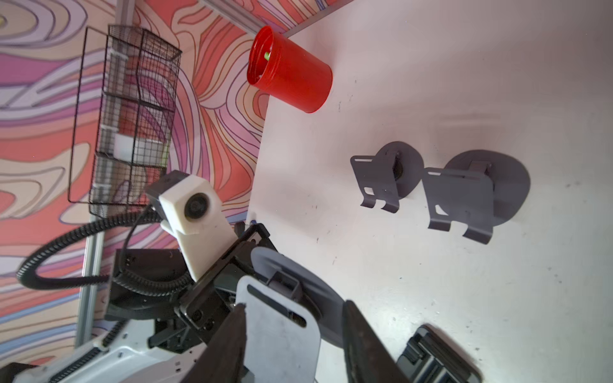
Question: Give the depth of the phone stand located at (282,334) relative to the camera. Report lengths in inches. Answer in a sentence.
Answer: The phone stand located at (282,334) sits 4.7 inches from the camera.

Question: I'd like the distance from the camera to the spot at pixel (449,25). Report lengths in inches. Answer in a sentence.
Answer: The spot at pixel (449,25) appears at a camera distance of 12.0 inches.

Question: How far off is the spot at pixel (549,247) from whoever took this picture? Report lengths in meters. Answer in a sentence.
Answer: Along the camera's viewing axis, the spot at pixel (549,247) is 0.212 meters out.

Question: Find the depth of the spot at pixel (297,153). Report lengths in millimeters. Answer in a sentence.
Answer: From where the picture was taken, the spot at pixel (297,153) is about 544 millimeters away.

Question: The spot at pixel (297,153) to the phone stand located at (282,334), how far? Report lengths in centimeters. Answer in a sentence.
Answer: A straight line from the spot at pixel (297,153) to the phone stand located at (282,334) would be 45.5 centimeters long.

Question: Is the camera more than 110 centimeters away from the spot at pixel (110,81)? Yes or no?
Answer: no

